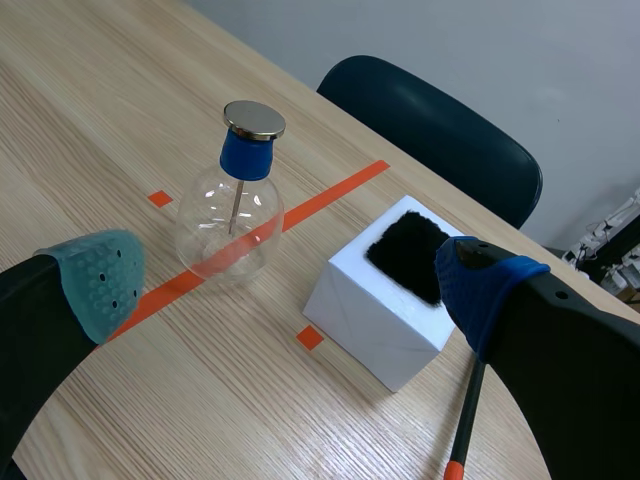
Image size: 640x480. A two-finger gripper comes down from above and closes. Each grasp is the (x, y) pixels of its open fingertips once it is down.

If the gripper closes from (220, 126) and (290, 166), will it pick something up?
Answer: Yes

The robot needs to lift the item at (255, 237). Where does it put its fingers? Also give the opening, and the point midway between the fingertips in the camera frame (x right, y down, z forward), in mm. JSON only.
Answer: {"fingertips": [[188, 136], [292, 182]], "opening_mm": 87, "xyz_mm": [-65, -60, 299]}

